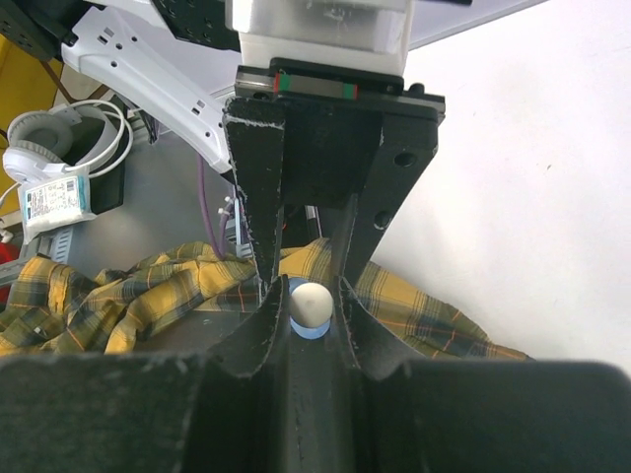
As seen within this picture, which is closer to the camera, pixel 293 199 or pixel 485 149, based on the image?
pixel 293 199

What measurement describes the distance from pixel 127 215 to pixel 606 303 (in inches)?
27.74

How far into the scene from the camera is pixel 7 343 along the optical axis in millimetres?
537

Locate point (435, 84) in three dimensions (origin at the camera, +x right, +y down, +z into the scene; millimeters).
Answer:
(184, -244, 594)

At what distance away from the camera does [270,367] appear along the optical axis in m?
0.069

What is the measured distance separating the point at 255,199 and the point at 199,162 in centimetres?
52.5

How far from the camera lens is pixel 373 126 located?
140mm

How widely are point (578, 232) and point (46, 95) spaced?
9.270 feet

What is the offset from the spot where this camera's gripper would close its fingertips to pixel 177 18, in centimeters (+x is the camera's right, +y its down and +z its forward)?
(-7.8, -14.5, 6.8)

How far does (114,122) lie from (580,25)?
0.804m

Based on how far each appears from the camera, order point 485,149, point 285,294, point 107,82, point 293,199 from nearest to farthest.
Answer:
point 285,294
point 293,199
point 107,82
point 485,149

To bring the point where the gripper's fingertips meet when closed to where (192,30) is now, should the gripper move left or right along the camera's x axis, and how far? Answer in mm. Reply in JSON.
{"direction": "left", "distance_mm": 70}

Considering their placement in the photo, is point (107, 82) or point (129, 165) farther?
point (129, 165)

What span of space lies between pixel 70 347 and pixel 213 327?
187mm

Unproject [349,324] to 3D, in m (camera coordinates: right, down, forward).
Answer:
(0.008, 0.021, 0.097)

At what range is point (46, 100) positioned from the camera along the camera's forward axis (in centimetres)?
230.2

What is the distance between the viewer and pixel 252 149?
0.136m

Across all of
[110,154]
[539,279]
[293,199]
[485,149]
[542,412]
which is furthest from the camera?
[110,154]

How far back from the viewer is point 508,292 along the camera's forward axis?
1.423 feet

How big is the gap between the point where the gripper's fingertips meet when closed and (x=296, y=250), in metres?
0.339

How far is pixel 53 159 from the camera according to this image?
0.682 metres

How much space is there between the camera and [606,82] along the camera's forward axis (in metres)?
0.506

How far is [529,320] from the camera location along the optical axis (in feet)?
1.358

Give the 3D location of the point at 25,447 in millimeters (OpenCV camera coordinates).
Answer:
(-23, 16, 30)

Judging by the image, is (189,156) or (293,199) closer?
(293,199)

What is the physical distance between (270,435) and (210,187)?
618mm

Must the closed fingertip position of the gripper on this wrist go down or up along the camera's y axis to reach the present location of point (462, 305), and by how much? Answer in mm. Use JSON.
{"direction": "down", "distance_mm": 57}
